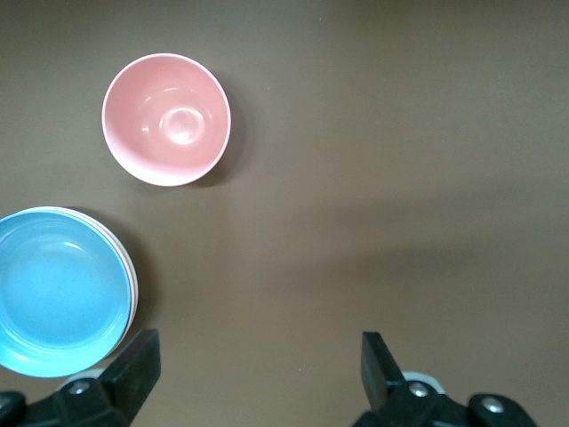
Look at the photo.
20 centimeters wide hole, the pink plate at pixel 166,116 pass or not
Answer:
yes
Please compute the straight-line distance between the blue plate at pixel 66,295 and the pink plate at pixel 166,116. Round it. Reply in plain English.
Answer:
The segment joining the blue plate at pixel 66,295 and the pink plate at pixel 166,116 has a length of 26 centimeters.
